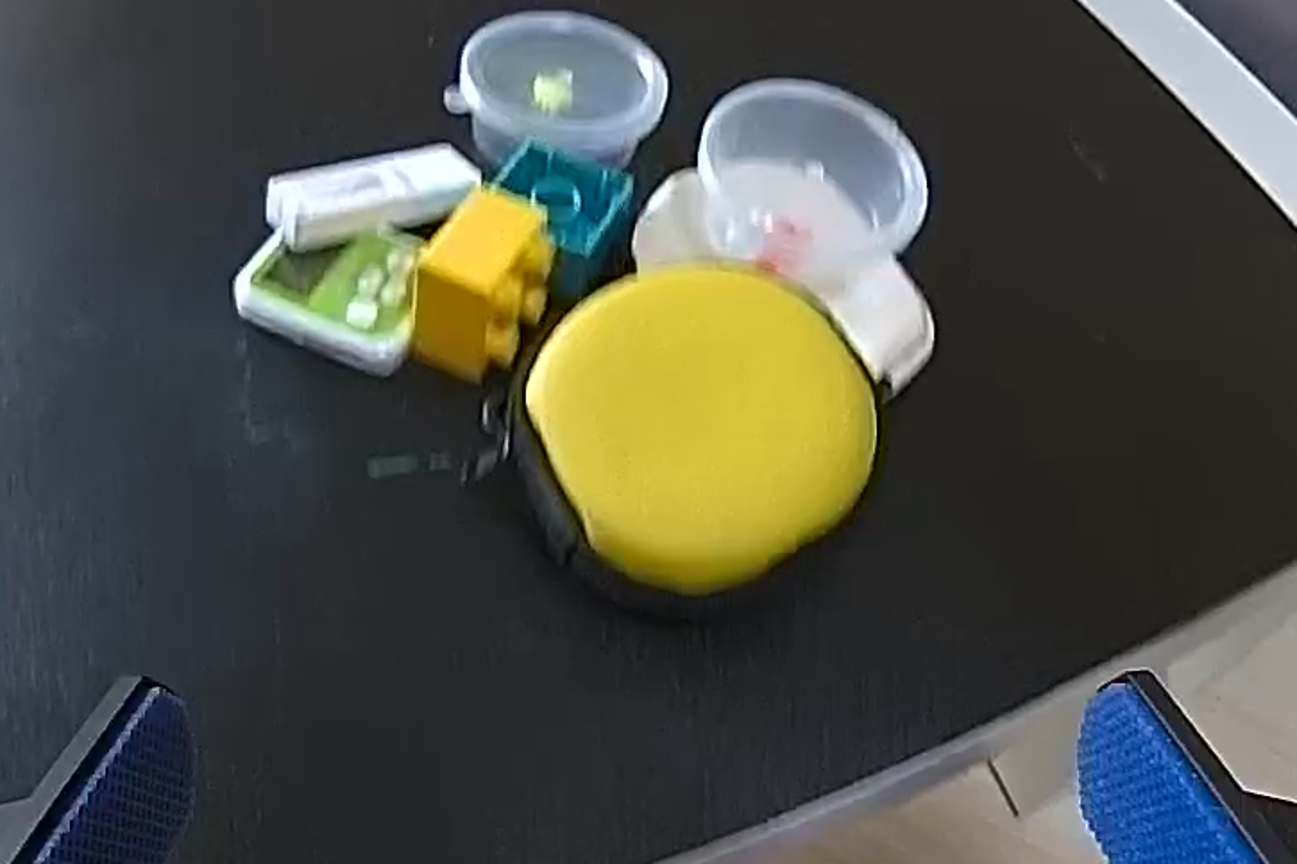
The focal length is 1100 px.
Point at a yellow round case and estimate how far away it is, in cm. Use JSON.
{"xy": [698, 424], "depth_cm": 22.2}
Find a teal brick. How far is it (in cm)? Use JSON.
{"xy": [569, 210], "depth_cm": 27.4}
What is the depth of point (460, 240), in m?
0.247
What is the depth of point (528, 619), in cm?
22.6
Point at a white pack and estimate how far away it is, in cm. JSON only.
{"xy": [367, 195], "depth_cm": 27.2}
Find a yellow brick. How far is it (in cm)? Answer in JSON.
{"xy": [480, 281], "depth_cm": 24.1}
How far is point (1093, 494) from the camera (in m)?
0.276
